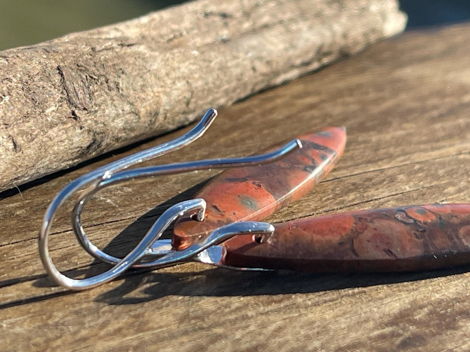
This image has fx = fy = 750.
the point at (315, 195) distance to camera ... 76 mm
the elongated teardrop stone near (263, 186) camera range ... 71 mm
measured depth of the point at (313, 146) ... 78 mm
3D dist the point at (224, 240) to the elongated teardrop stone near (263, 186) ... 10 mm
